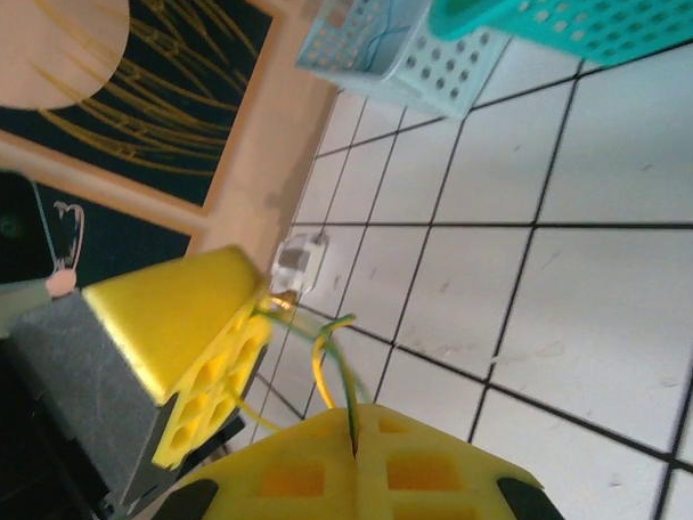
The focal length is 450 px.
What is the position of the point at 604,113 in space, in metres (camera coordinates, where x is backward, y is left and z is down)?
(-0.258, -0.148, -0.084)

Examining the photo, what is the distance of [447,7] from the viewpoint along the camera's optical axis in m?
0.237

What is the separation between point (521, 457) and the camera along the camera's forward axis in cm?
23.2

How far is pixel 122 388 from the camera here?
0.106 m

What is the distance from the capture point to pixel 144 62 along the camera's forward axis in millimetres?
601

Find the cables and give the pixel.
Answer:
[316,366]

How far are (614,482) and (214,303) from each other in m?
0.190

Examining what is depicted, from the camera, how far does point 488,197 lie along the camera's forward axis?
31.6cm

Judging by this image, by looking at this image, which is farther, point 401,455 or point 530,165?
point 530,165

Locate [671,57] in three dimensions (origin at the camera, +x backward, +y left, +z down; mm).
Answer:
(-235, -169, -105)

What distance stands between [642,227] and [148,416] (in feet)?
0.752

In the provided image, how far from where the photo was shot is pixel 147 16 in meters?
0.598

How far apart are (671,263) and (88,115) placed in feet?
2.085

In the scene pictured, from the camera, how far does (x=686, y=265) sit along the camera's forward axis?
197mm

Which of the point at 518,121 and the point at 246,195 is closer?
the point at 518,121

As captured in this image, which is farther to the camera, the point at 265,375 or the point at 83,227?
the point at 83,227

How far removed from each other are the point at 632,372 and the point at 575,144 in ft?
0.450

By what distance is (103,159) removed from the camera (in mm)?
587
